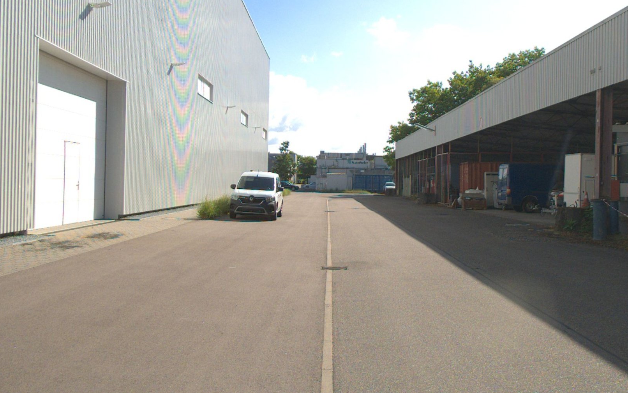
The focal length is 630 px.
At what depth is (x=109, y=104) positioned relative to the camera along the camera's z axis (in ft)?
69.4

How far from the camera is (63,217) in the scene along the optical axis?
59.0 ft

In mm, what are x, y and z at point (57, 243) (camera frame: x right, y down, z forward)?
(-5499, 952, 13738)

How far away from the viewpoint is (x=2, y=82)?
43.4 feet

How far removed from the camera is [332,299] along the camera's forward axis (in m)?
8.60

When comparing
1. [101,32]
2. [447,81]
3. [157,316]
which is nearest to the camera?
[157,316]

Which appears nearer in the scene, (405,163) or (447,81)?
(405,163)

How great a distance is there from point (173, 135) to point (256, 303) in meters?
20.8

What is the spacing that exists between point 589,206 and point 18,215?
14.2 metres

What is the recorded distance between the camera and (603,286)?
29.0 feet

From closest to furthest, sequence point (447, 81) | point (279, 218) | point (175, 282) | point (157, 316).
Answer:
1. point (157, 316)
2. point (175, 282)
3. point (279, 218)
4. point (447, 81)

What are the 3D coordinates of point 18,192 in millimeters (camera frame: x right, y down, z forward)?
(-6451, -101, 14000)

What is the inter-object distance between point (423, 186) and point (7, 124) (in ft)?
136

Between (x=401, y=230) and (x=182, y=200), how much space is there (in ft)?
43.0

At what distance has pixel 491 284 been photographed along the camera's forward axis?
9331 millimetres

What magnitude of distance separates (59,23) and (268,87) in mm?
53470

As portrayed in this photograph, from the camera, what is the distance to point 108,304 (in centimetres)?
774

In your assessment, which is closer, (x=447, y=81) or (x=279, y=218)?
(x=279, y=218)

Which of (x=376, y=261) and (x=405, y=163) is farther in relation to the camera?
(x=405, y=163)

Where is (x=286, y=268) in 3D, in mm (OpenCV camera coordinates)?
(-501, 1252, 11532)

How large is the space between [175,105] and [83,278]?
18.9 m

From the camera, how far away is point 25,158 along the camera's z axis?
46.7ft

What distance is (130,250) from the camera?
13117 mm
